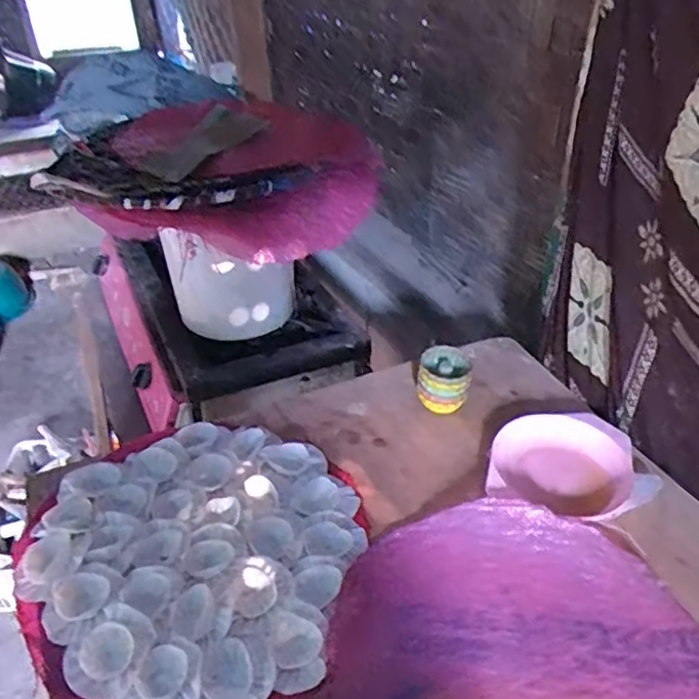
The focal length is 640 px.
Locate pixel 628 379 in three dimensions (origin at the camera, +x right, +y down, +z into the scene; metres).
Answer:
(0.327, 0.035, 0.752)

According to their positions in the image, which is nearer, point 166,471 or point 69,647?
point 69,647

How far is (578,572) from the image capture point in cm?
61.6

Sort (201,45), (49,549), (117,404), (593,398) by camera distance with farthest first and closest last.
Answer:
(201,45) > (117,404) > (593,398) > (49,549)

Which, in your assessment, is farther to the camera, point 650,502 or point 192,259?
point 192,259

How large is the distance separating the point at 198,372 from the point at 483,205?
2.112ft

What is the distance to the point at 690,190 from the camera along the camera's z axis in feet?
2.035

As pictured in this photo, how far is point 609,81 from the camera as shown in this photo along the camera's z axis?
26.27 inches

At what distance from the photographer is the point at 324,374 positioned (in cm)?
105.2

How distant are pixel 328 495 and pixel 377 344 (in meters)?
0.781

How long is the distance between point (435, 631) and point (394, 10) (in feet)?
4.081

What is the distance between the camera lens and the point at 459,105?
3.820 feet

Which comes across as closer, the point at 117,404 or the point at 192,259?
the point at 192,259

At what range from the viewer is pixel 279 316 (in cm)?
106.3

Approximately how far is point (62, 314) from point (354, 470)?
2.116 metres

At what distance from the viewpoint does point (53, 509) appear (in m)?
0.640

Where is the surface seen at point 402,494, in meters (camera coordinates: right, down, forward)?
(0.058, 0.158, 0.700)

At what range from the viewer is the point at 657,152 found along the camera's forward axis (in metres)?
0.641

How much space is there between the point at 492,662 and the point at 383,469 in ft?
0.773

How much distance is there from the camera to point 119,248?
130.0cm

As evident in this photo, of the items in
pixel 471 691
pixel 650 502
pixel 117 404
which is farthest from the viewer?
pixel 117 404

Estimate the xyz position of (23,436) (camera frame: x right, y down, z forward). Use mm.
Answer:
(-1074, 285, 2111)

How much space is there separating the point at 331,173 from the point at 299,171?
4.6cm
